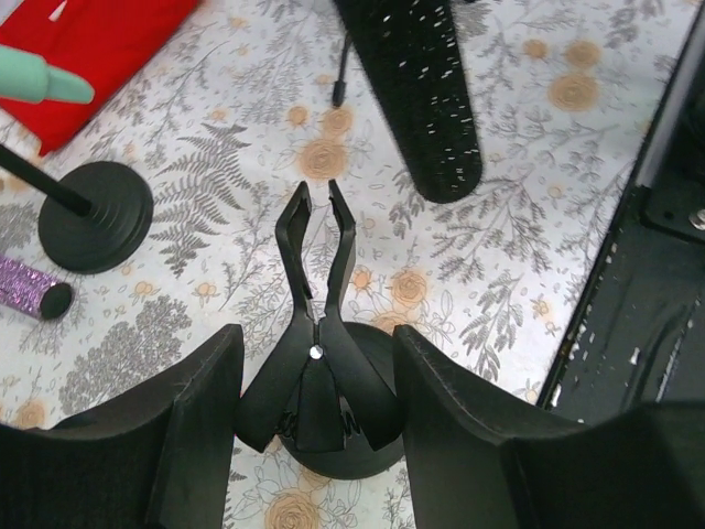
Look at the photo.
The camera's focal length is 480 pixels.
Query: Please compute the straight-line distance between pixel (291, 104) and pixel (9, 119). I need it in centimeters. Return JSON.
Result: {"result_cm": 32.4}
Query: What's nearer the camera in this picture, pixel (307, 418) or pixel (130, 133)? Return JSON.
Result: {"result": "pixel (307, 418)"}
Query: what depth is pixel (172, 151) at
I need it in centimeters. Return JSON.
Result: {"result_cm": 45.1}
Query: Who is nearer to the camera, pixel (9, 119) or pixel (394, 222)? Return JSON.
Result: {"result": "pixel (394, 222)"}
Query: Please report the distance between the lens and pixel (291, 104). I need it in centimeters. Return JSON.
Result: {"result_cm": 44.9}
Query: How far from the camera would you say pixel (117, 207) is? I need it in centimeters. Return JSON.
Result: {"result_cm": 41.7}
